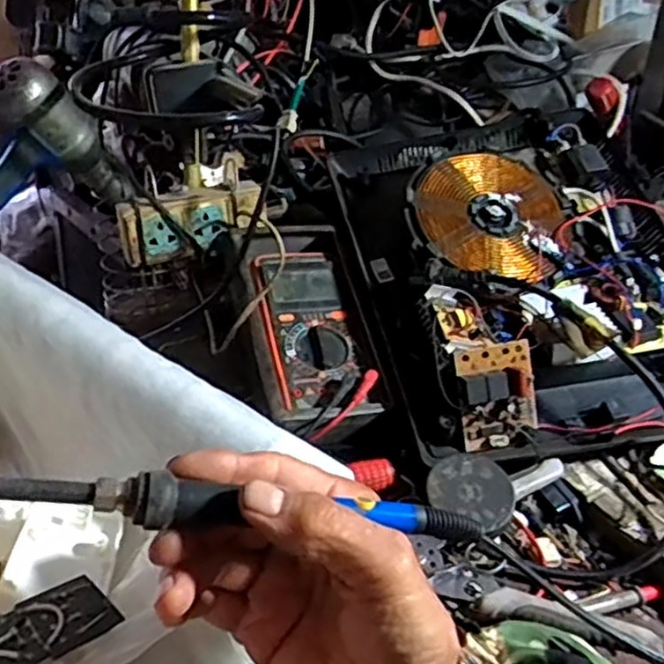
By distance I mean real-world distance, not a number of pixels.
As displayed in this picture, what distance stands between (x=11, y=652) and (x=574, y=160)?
0.627m

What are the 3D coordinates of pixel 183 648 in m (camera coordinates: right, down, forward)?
(-0.076, 0.162, 0.363)

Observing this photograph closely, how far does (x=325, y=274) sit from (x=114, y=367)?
266mm

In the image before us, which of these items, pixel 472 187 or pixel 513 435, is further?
pixel 472 187

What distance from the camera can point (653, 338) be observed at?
1.878 ft

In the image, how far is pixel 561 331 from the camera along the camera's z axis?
21.30 inches

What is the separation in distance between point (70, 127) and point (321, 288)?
0.822ft

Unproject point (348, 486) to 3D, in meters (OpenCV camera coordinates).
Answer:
(0.007, 0.068, 0.312)

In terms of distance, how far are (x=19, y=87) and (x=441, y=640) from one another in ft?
1.574

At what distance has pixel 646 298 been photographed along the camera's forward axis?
0.605 metres

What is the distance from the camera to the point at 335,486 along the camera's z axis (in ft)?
1.013

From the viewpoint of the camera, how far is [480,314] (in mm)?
561

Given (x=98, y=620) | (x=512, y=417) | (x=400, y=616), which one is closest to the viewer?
(x=400, y=616)

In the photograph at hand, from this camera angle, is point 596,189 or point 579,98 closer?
point 596,189

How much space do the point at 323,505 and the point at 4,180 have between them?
0.412 meters

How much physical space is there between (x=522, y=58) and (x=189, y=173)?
0.514 m

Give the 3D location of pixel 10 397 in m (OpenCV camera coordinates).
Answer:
(-0.206, 0.042, 0.444)

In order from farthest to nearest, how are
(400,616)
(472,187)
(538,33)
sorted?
(538,33)
(472,187)
(400,616)

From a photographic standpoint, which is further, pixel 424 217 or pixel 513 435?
pixel 424 217

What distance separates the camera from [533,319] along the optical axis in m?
0.565

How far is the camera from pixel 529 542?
0.502m

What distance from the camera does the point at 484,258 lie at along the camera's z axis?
62.5cm

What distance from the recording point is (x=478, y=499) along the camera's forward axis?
0.472 metres
